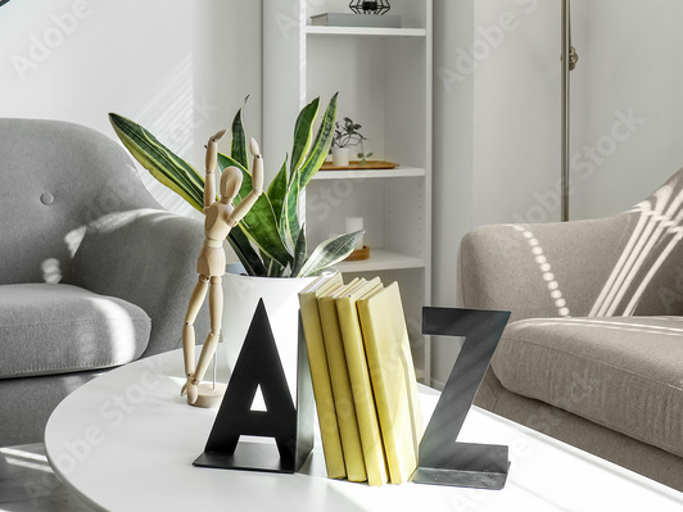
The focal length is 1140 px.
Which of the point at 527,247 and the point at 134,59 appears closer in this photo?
the point at 527,247

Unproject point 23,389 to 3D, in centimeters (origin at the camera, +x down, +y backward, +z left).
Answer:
(28, -243, 66)

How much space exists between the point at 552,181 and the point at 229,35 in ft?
3.70

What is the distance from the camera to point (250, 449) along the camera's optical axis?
1.55 metres

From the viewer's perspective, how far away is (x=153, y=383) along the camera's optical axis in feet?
6.18

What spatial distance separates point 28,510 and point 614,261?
56.9 inches

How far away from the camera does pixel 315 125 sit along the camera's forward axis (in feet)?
11.8

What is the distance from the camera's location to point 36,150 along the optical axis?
300 centimetres

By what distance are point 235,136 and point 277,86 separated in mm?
1575

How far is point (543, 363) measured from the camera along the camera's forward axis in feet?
7.50

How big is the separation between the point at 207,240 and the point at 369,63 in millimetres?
2162

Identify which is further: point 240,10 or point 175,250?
point 240,10

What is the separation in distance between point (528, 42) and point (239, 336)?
1.99 meters

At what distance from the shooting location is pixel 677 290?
8.73 ft

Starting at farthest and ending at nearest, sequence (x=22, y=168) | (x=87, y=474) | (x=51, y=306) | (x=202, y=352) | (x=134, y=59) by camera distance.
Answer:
(x=134, y=59), (x=22, y=168), (x=51, y=306), (x=202, y=352), (x=87, y=474)

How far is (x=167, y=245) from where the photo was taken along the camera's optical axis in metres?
2.64

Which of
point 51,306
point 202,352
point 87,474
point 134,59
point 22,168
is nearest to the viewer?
point 87,474

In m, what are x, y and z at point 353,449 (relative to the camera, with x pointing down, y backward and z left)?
(0.24, -1.43, -0.02)

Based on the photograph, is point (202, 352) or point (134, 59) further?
point (134, 59)

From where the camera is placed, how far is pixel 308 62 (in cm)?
372

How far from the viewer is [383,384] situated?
1.41m

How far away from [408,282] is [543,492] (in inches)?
93.6

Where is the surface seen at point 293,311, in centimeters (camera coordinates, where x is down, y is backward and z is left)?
(8, -177, 7)
